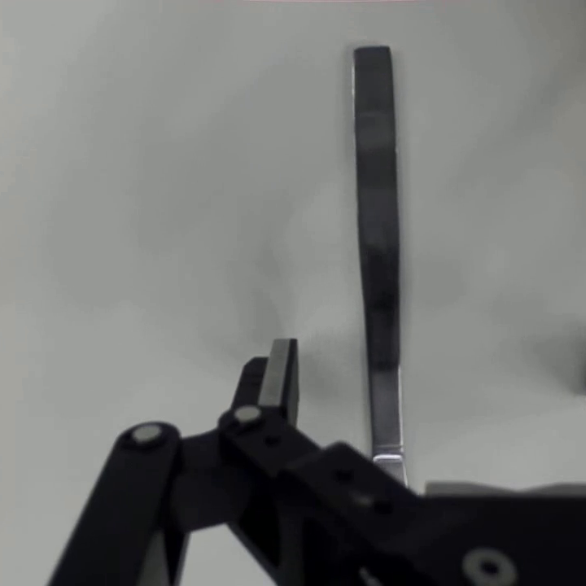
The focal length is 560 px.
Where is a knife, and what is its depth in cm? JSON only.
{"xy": [378, 203], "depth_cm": 15.0}
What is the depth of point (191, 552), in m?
0.18
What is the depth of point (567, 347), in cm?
15.8
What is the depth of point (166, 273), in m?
0.16
